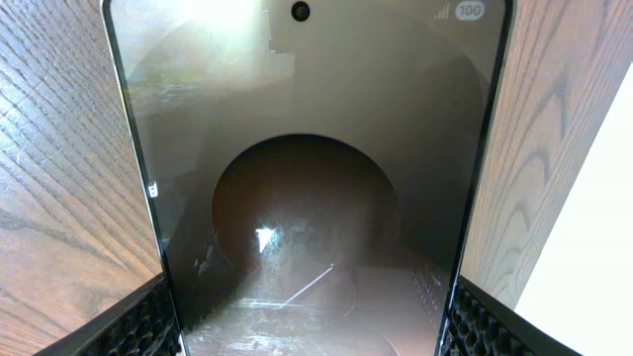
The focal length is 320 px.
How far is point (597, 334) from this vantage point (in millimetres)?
597

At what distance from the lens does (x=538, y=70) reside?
290mm

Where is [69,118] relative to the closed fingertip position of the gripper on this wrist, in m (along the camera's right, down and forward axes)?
(-0.136, -0.067, 0.080)

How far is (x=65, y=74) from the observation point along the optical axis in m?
0.162

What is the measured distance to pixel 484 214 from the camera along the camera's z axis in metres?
0.430

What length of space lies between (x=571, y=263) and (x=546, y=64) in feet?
1.492

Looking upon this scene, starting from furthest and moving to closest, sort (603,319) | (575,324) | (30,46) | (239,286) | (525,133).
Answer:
(575,324), (603,319), (525,133), (30,46), (239,286)

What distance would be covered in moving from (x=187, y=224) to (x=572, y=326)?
0.858 metres

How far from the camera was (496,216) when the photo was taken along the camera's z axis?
447mm

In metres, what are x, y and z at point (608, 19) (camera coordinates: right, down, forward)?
(0.256, -0.141, 0.282)

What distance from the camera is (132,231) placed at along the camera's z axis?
237mm

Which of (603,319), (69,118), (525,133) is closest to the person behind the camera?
(69,118)

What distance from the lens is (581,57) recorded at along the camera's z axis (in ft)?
0.986

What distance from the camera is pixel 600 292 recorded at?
1.770ft

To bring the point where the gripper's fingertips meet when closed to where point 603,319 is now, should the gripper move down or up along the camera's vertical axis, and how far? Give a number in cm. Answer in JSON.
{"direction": "down", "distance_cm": 21.7}

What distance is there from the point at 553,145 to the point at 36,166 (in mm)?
492

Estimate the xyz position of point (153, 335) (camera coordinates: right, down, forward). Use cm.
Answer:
(-3.7, 3.6, 7.2)

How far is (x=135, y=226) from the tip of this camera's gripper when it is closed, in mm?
195

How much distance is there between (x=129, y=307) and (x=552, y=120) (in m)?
0.419

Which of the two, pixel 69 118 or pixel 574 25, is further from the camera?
pixel 574 25

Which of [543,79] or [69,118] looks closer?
[69,118]

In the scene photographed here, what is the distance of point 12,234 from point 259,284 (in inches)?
8.58

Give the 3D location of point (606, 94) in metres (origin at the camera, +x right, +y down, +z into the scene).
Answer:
(0.322, -0.094, 0.357)

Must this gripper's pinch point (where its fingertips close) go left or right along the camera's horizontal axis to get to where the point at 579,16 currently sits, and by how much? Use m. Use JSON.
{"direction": "right", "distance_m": 0.219}

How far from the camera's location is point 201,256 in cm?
8.1

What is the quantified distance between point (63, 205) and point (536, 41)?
14.80 inches

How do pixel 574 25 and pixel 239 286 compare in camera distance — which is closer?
pixel 239 286
